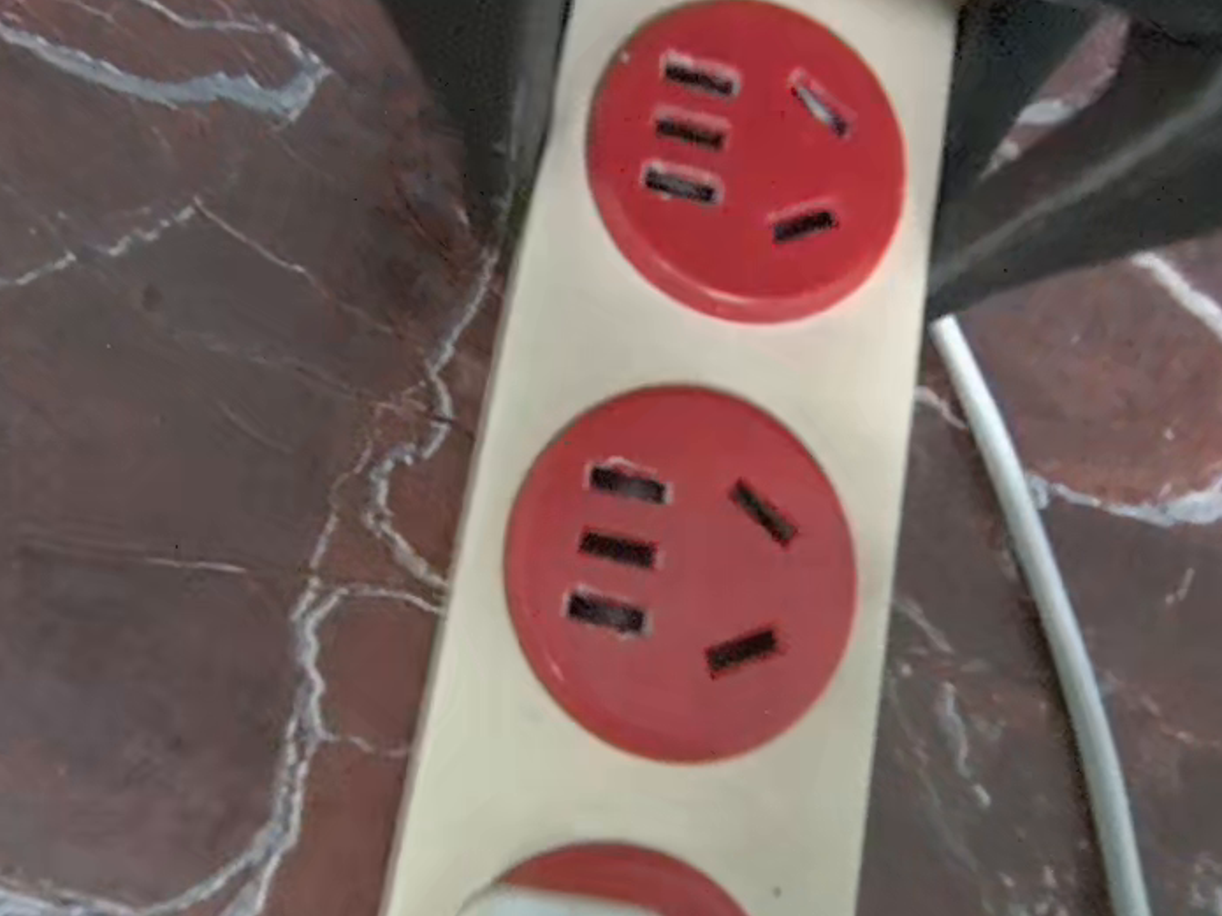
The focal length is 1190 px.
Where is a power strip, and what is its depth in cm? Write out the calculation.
Pixel: (674, 282)
Edge pixels: (455, 558), (883, 643)
Apparent span = √((883 − 455)² + (643 − 558)²) = 436 px
True span ≈ 4.5 cm
Distance from the camera = focal length × true span ÷ apparent span = 1190 × 4.5 ÷ 436 = 12.3 cm
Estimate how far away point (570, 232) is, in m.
0.132
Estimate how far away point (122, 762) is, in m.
0.141
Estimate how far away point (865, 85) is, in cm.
13.8
